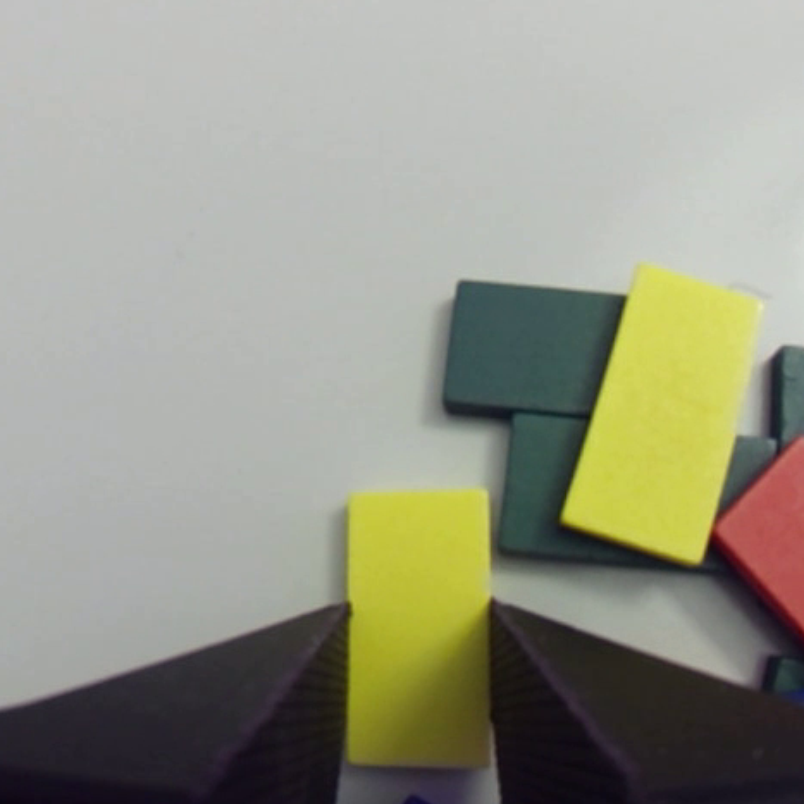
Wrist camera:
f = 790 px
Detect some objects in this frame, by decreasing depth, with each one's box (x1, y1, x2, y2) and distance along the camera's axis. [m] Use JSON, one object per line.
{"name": "dark green block", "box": [442, 281, 623, 417], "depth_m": 0.120}
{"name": "dark green block", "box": [498, 413, 775, 570], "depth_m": 0.116}

